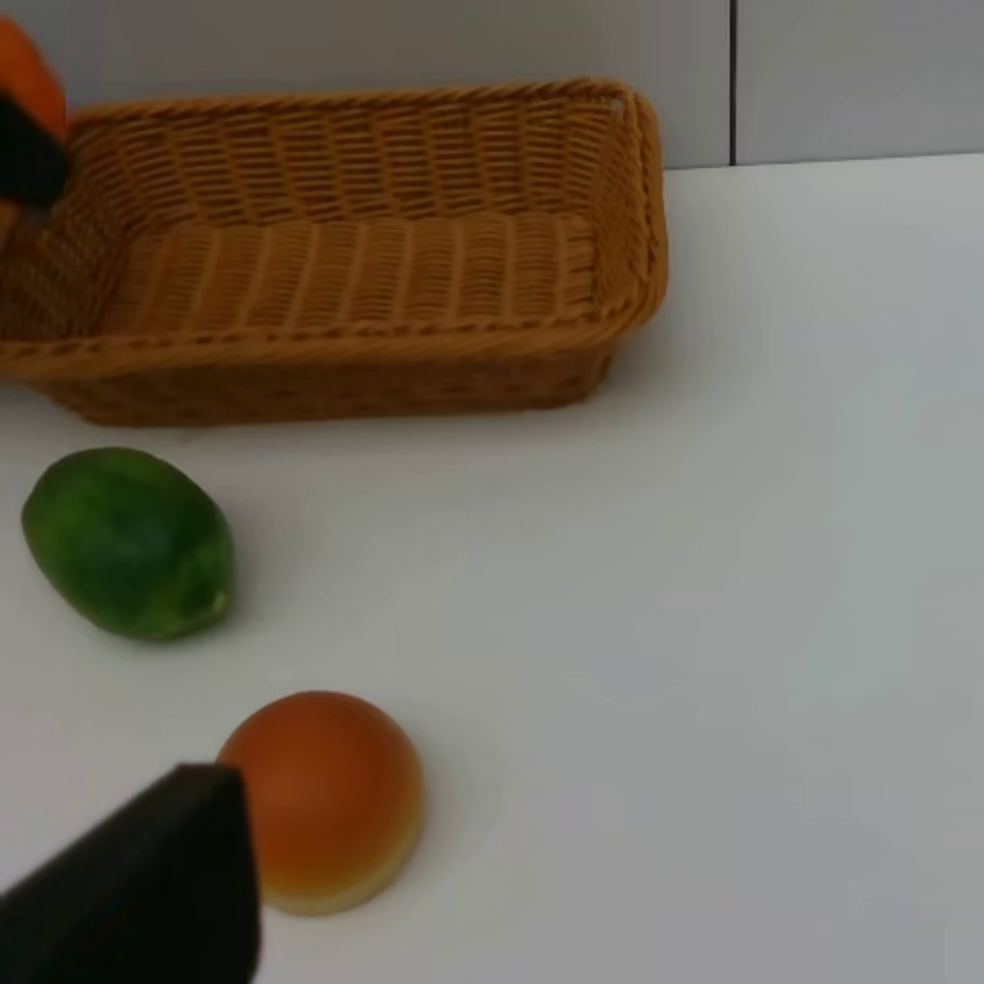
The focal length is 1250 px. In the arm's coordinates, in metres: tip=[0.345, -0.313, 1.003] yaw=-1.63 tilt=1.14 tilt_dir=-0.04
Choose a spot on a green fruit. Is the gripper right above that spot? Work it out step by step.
Green fruit: pixel (130, 538)
Where the gripper would land: below the image
Gap right in the image ≈ -0.187 m
Gap up in the image ≈ 0.231 m
Image right, in the arm's axes = (cos(yaw), sin(yaw)) = (cos(-1.63), sin(-1.63)) = (-0.059, -0.998)
Image up, in the arm's axes = (-sin(yaw), cos(yaw)) = (0.998, -0.059)
Move = gap right × image right + gap up × image up = -0.187 × (-0.059, -0.998) + 0.231 × (0.998, -0.059) = (0.242, 0.173) m
Goal = tip + move = (0.345, -0.313) + (0.242, 0.173) = (0.587, -0.140) m
Length of the move = √(0.242² + 0.173²) = 0.297 m
Lined up (within 0.02 m)? 0.297 ≥ 0.02, so no
